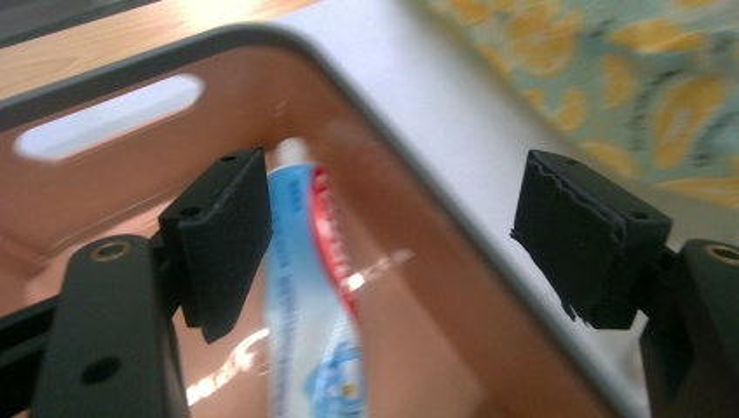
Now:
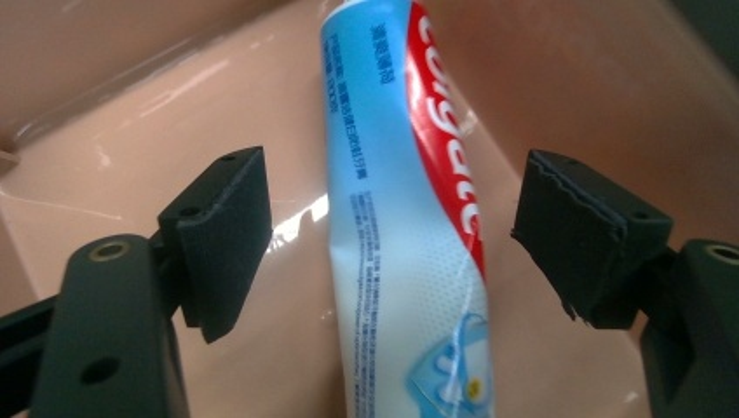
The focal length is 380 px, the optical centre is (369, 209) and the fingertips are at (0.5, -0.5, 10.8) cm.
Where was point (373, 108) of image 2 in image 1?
[290, 226]
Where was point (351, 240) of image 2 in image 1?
[276, 308]
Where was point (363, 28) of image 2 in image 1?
[286, 181]
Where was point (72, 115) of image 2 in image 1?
[95, 232]
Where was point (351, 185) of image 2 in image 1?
[278, 272]
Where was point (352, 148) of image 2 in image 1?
[278, 249]
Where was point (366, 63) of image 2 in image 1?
[287, 200]
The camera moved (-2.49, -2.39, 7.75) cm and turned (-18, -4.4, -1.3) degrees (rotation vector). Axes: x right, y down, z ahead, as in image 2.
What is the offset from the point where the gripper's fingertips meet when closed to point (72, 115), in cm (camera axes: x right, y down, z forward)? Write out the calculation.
Same point in image 1: (95, 232)
Lens distortion: small
With the camera's turn undone = (95, 232) rotated by (18, 4.4, 1.3) degrees = (130, 106)
Parallax in x = 130 - 72 = 58 px
Pixels from centre = 130 - 369 = -239 px
Depth = (focal length * move right - pixels from centre * move ahead) / parallax = (380 * (-2.49) - (-239) * 7.75) / 58 = (-946.2 - (-1852.25)) / 58 = 906.05 / 58 = 15.6 cm
Right of the camera: about -12.4 cm
Down from the camera: about -3.9 cm
Offset = (right, down, depth) - fingertips = (-12.4, -3.9, 15.6) - (0.5, -0.5, 10.8) = (-12.9, -3.4, 4.8) cm
Between the fingers? no
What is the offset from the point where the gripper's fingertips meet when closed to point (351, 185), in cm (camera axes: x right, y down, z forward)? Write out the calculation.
Same point in image 1: (278, 272)
Lens distortion: small
With the camera's turn undone = (278, 272) rotated by (18, 4.4, 1.3) degrees = (309, 150)
Parallax in x = 309 - 351 = -42 px
Pixels from centre = 309 - 369 = -60 px
Depth = (focal length * move right - pixels from centre * move ahead) / parallax = (380 * (-2.49) - (-60) * 7.75) / (-42) = (-946.2 - (-465)) / (-42) = -481.2 / (-42) = 11.5 cm
Right of the camera = (x - centre x) * depth / focal length = (351 - 369) * 11.5 / 380 = -0.5 cm
Down from the camera = (y - centre y) * depth / focal length = (185 - 209) * 11.5 / 380 = -0.7 cm
Offset = (right, down, depth) - fingertips = (-0.5, -0.7, 11.5) - (0.5, -0.5, 10.8) = (-1.0, -0.2, 0.7) cm
Between the fingers? maybe
